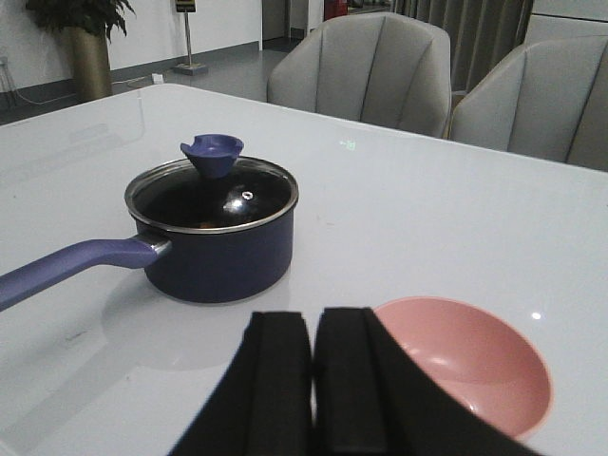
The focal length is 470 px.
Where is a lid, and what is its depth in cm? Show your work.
Position in the image: (159, 199)
Edges: (126, 200), (297, 192)
Span in the image = √((297 - 126)² + (200 - 192)²) = 171 px
True span ≈ 16.8 cm
Distance from the camera = focal length · true span / span in the image = 470 · 16.8 / 171 = 46.2 cm
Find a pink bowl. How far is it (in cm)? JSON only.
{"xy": [473, 355], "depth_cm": 37.3}
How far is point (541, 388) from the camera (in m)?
0.323
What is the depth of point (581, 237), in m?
0.590
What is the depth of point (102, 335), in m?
0.419
